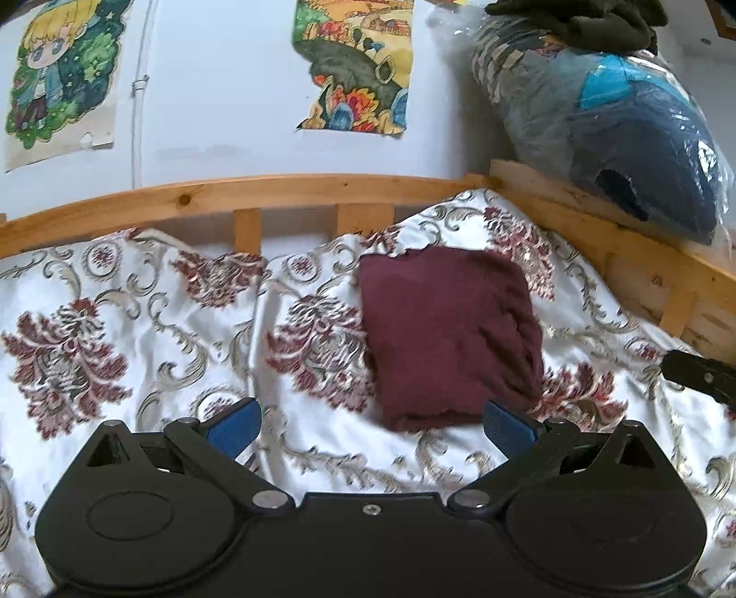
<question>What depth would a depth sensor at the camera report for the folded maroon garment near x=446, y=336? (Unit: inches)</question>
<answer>15.9</answer>
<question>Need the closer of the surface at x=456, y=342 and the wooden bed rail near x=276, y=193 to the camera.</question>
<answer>surface at x=456, y=342</answer>
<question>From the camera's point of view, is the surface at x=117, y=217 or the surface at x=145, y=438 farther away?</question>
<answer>surface at x=117, y=217</answer>
